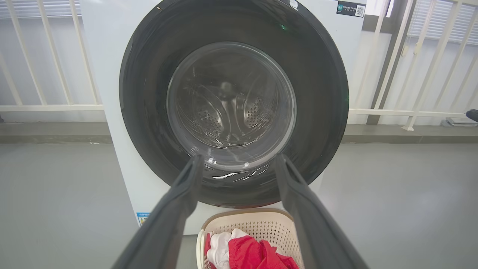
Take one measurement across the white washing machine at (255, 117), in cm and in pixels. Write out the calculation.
Physical size ~ 55.5 cm
Opposite edges: (106, 117), (346, 117)
Size in the image = 346 - 106 = 240 px
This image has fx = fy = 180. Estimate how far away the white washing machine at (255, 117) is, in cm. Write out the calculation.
Distance = focal length * physical size / size in the image = 180 * 55.5 / 240 = 41.6 cm
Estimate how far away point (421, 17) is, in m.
1.246
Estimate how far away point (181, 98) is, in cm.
45.0
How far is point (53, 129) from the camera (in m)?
1.279
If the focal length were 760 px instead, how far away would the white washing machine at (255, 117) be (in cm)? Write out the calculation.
Distance = focal length * physical size / size in the image = 760 * 55.5 / 240 = 175.8 cm
